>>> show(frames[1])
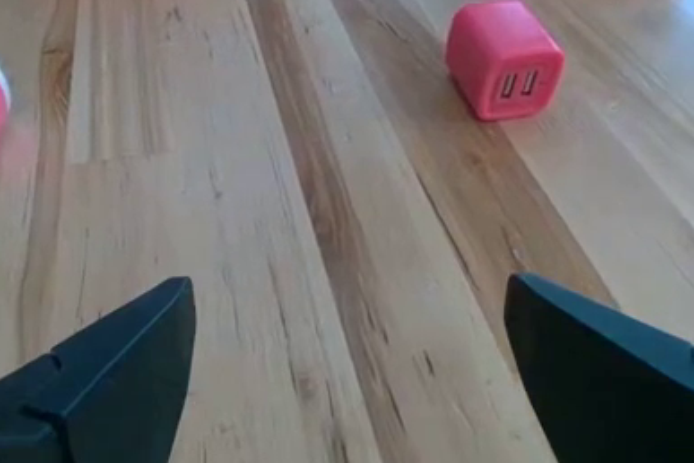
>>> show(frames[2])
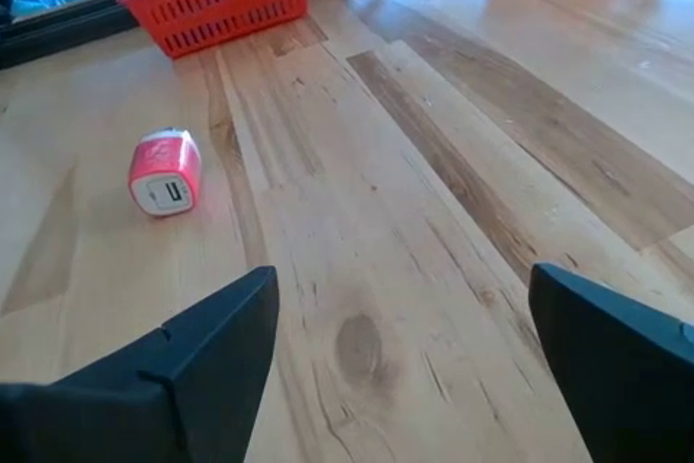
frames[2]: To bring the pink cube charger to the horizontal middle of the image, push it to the right.
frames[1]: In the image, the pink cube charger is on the right.
